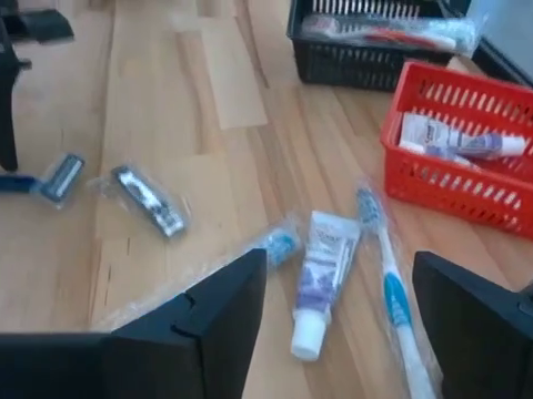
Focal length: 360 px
**Question:** For the part of the black basket seen at column 362, row 67 to be deleted by the crop, which half of the frame should be trimmed off, right or left?
**Answer:** Right.

**Question:** Where would you grab the black basket seen at column 362, row 67, its right or left side, to pull it in toward the middle of the image?
**Answer:** Left.

